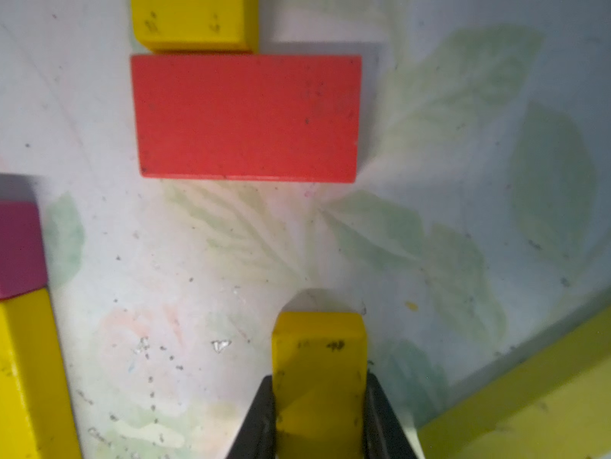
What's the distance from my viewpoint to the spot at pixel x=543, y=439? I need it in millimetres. I'd estimate 76 millimetres.
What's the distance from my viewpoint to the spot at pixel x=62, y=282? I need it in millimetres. I'd estimate 96 millimetres.
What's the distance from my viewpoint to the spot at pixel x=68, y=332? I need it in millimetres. I'd estimate 99 millimetres.
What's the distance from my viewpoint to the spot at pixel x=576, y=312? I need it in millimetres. I'd estimate 85 millimetres.
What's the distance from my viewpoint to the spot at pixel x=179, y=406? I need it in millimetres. I'd estimate 101 millimetres.
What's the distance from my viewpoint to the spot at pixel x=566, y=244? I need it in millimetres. I'd estimate 81 millimetres.
